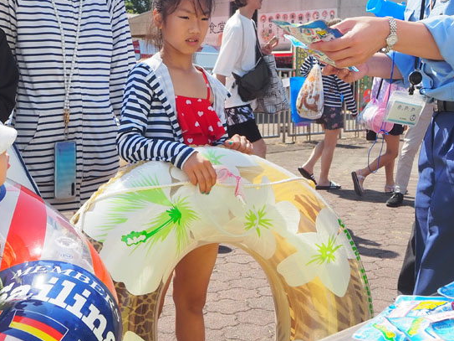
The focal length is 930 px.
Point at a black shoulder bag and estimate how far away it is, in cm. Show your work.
Pixel: (254, 79)
Edge pixels: (246, 101), (257, 34)
Apparent span = sqrt((257 - 246)^2 + (101 - 34)^2) = 68 px
Actual span: about 31.1 cm
Depth = focal length * actual span / apparent span = 930 * 31.1 / 68 = 425.3 cm
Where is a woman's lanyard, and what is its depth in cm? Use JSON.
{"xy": [64, 52], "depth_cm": 257.3}
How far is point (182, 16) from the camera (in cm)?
244.9
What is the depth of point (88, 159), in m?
2.63
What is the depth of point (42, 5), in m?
2.56
